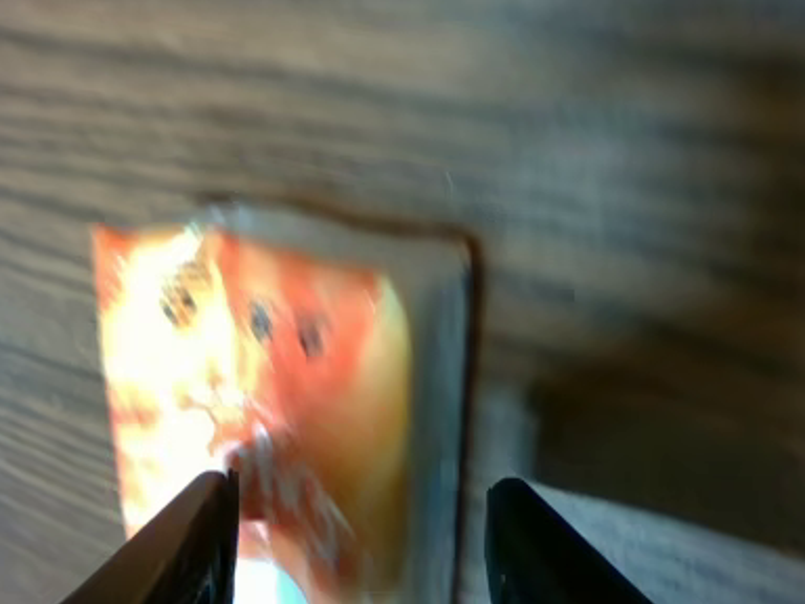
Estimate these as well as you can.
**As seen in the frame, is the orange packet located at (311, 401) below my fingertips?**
No.

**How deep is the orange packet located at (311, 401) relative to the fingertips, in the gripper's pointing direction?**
Around 1.2 centimetres forward.

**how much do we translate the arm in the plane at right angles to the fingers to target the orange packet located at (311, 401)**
Move the gripper 0.8 centimetres left and 1.0 centimetres up.

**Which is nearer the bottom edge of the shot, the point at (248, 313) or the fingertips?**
The fingertips are closer to the bottom edge than the point at (248, 313).

